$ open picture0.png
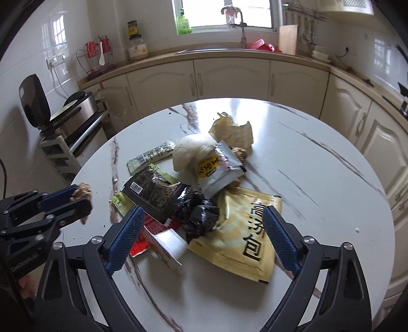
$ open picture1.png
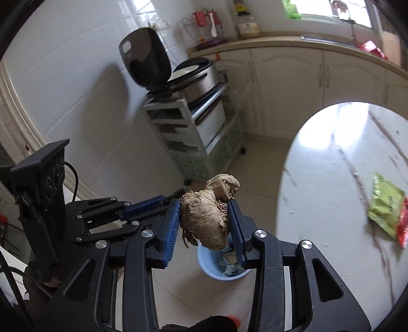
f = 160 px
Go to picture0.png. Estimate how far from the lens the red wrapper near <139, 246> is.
approximately 5.2 inches

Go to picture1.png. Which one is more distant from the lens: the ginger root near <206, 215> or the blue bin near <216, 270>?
the blue bin

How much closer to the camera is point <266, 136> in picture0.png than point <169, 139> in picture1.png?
24.8 inches

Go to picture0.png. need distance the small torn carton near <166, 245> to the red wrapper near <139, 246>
approximately 1.5 inches

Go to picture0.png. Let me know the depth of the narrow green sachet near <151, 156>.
approximately 8.9 inches

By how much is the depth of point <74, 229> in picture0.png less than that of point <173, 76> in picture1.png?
19.5 inches

